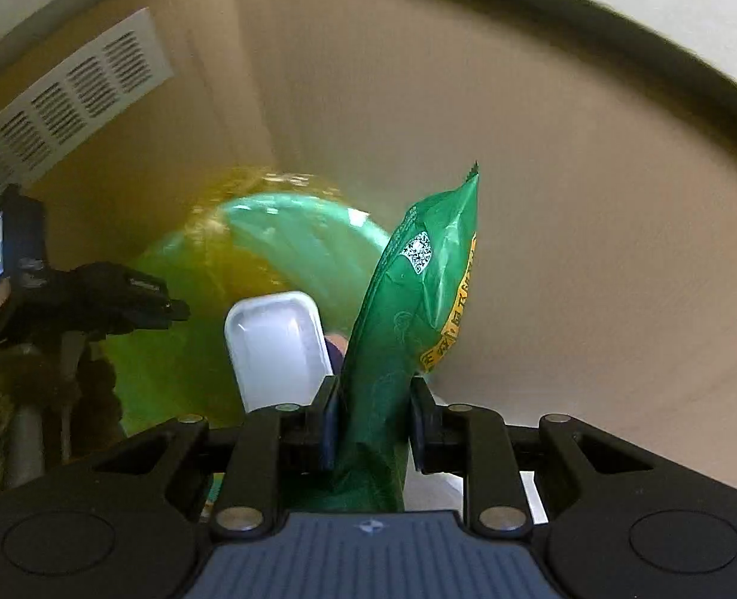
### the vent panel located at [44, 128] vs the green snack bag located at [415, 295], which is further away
Of the vent panel located at [44, 128] and the green snack bag located at [415, 295], the one farther from the camera is the vent panel.

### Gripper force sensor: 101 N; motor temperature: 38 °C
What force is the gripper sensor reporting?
The gripper force sensor reads 101 N.

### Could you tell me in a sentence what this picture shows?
A black gripper is holding a green packet above the inside of a cardboard box that has a few other items in it.

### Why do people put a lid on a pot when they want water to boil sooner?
A lid traps heat and steam, so the water warms up faster.

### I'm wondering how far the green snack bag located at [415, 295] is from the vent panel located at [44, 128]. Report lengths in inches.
A string stretched from the vent panel located at [44, 128] to the green snack bag located at [415, 295] would measure 14.0 inches.

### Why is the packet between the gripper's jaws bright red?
It isn't red; the packet in the jaws is green.

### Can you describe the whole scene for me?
A black two-jawed gripper holds a shiny green packet with yellow markings and a small printed code. Behind it are brown cardboard-like walls, some green and yellowish see-through material and a white rounded object. A dark mechanical arm or gripper reaches in from the left, and a pale slotted panel is at the upper left.

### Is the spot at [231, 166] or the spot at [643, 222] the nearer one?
Of the two, the spot at [231, 166] and the spot at [643, 222], the one nearest the camera is the spot at [643, 222].

